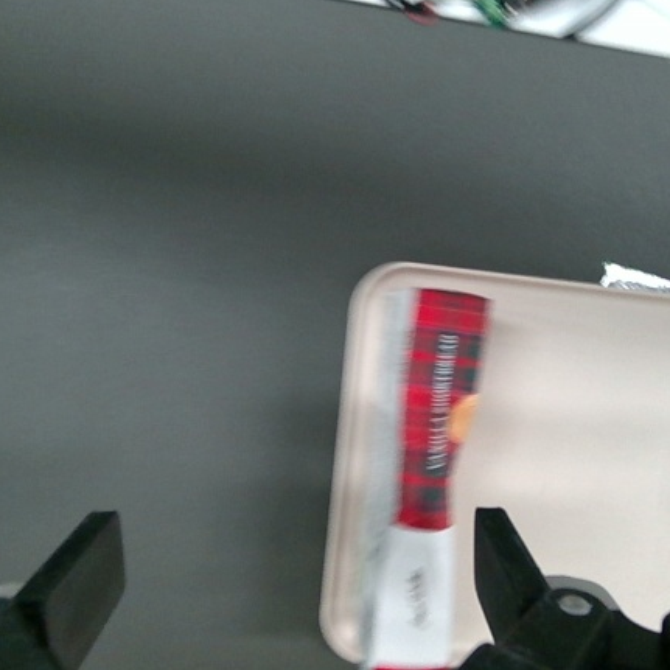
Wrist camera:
left or right of the gripper, the tray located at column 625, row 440?
Right
How far in front of the end effector tip, along its axis, is the tray?
256 millimeters
